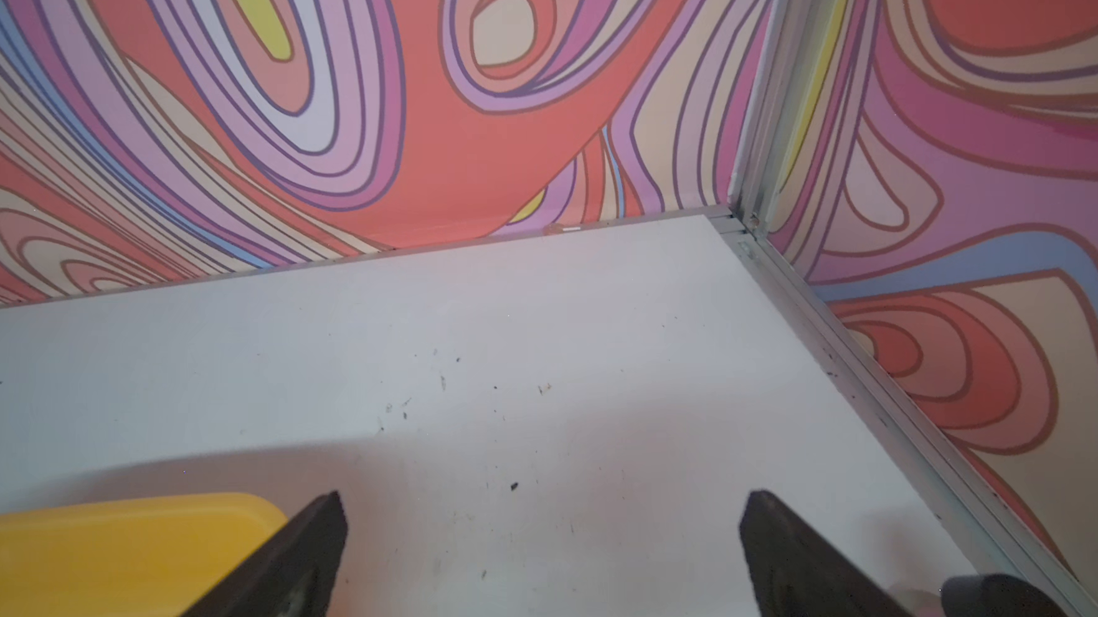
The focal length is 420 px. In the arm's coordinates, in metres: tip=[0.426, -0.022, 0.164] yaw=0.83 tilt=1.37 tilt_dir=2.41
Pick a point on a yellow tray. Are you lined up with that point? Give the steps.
Yellow tray: pixel (117, 558)
Spot straight below the gripper: below the image
Error right in the image ≈ -0.216 m
Error up in the image ≈ 0.037 m
Image right, in the arm's axes = (cos(yaw), sin(yaw)) = (cos(0.83), sin(0.83)) = (0.675, 0.738)
Image up, in the arm's axes = (-sin(yaw), cos(yaw)) = (-0.738, 0.675)
Move = error right * image right + error up * image up = -0.216 * (0.675, 0.738) + 0.037 * (-0.738, 0.675) = (-0.173, -0.134) m
New position = tip + move = (0.426, -0.022) + (-0.173, -0.134) = (0.253, -0.156) m
Distance to move = sqrt((-0.173)^2 + (-0.134)^2) = 0.219 m
Lined up (within 0.02 m)? 0.219 >= 0.02, so no
